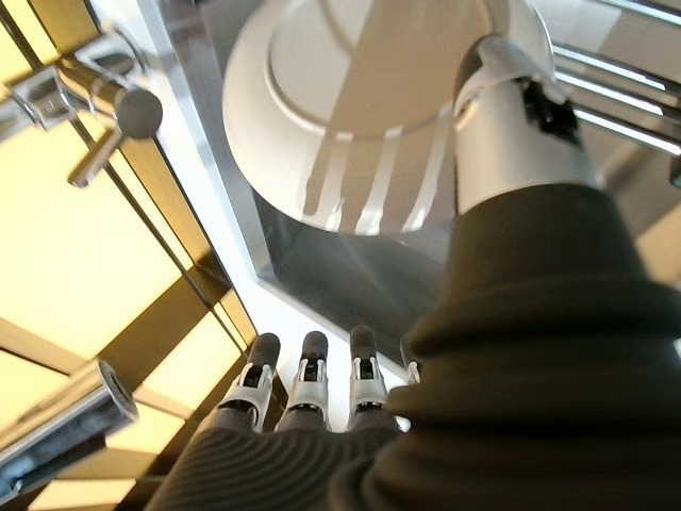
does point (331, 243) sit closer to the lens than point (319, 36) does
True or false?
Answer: False.
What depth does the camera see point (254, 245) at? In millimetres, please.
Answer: Roughly 615 millimeters.
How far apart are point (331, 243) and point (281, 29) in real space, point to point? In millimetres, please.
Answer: Roughly 482 millimeters.
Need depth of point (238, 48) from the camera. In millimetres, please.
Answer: Roughly 207 millimeters.
